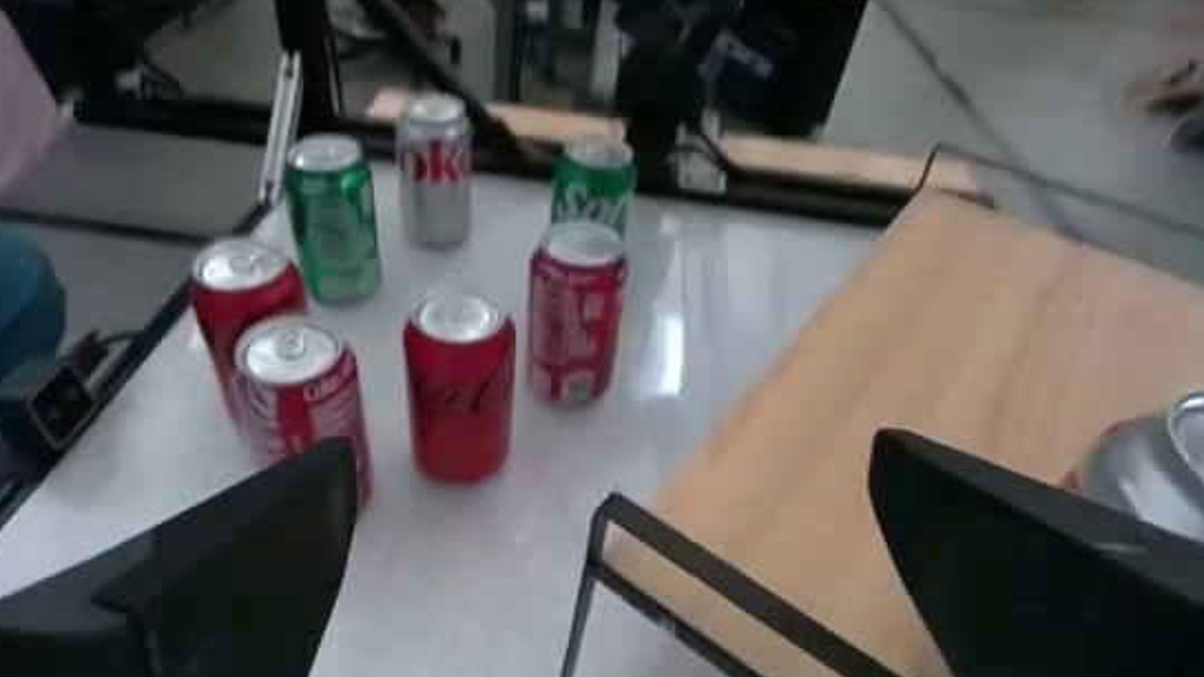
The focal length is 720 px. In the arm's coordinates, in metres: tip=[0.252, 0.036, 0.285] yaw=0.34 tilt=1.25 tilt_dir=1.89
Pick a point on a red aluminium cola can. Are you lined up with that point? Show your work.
Red aluminium cola can: pixel (297, 368)
Where the gripper would land, going straight down: below the picture
Error right in the picture ≈ -0.127 m
Error up in the picture ≈ 0.201 m
Picture right, in the arm's axes = (cos(yaw), sin(yaw)) = (cos(0.34), sin(0.34)) = (0.943, 0.333)
Picture up, in the arm's axes = (-sin(yaw), cos(yaw)) = (-0.333, 0.943)
Move = error right · picture right + error up · picture up = -0.127 · (0.943, 0.333) + 0.201 · (-0.333, 0.943) = (-0.187, 0.147) m
Goal = tip + move = (0.252, 0.036) + (-0.187, 0.147) = (0.065, 0.183) m
Length of the move = √((-0.187)² + 0.147²) = 0.238 m
Lined up (within 0.02 m)? 0.238 ≥ 0.02, so no
